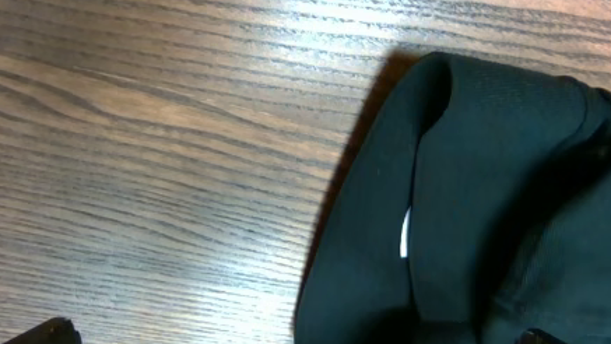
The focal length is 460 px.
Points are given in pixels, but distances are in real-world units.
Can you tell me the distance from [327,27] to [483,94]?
6.3cm

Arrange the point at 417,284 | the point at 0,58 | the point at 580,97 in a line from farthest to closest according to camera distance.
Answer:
the point at 417,284 > the point at 580,97 > the point at 0,58

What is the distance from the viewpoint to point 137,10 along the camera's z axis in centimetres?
15.9

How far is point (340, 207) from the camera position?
192mm

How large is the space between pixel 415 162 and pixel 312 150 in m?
0.042

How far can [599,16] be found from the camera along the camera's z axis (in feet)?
0.603

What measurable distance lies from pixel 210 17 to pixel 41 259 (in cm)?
12.1

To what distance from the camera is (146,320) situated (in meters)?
0.204

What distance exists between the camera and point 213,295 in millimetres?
204

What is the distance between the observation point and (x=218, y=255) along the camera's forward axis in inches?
7.76

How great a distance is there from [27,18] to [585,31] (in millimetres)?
211

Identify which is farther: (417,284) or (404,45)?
(417,284)

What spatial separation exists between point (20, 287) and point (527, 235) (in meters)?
0.219

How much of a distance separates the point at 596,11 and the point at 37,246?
246mm

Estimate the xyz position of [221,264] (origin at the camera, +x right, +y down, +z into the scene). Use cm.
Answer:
(-3.7, 4.1, 19.9)

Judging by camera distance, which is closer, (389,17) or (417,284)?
(389,17)

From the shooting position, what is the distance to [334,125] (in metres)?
0.184

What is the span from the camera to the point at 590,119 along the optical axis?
0.182 metres

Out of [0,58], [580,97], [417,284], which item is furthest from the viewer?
[417,284]

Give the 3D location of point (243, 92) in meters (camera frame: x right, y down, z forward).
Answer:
(-0.024, -0.030, 0.174)

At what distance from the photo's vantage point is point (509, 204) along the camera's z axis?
0.644 ft

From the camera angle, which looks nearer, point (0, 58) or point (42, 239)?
point (0, 58)

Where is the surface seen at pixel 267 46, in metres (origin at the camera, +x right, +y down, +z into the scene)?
(-0.014, -0.046, 0.170)
